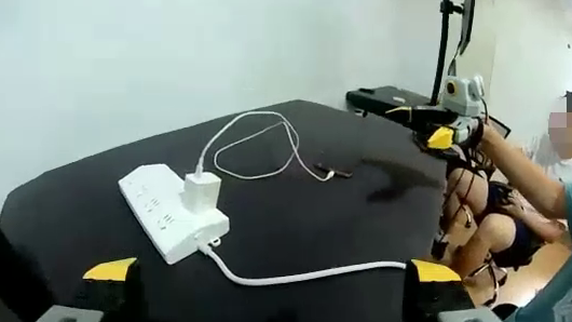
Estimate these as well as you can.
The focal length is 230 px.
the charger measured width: 0.05m
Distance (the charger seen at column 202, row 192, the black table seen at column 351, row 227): 0.22m
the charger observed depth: 0.28m
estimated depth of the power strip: 0.28m
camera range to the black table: 0.32m
